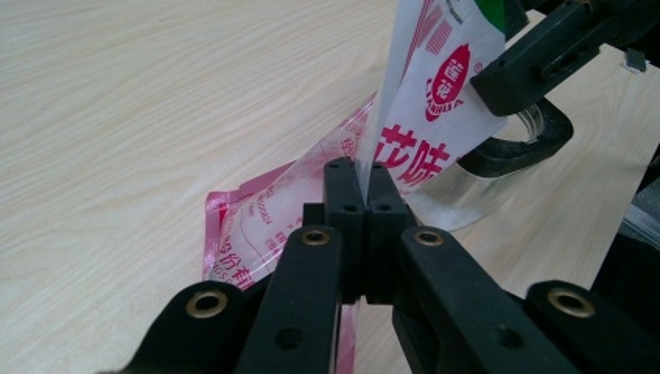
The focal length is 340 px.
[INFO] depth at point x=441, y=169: 15 cm
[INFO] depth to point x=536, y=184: 27 cm
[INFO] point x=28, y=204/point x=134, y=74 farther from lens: Point x=134, y=74
